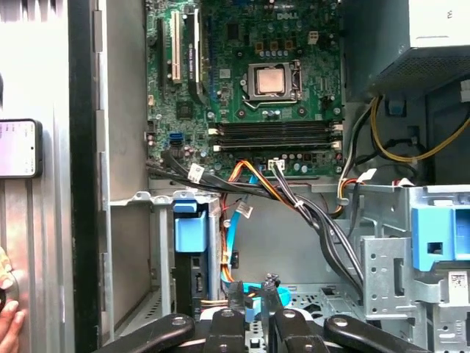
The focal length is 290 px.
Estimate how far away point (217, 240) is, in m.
0.258
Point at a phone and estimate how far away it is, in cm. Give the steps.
Position in the image: (18, 146)
Opposite edges: (21, 119), (21, 178)
Size in pixels = 178 − 119 = 59 px
Real size ≈ 7.8 cm
Depth = focal length × real size ÷ size in pixels = 290 × 7.8 ÷ 59 = 38.3 cm
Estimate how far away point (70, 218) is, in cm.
21.2
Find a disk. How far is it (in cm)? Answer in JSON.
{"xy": [195, 273], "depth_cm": 23.0}
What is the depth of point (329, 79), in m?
0.360
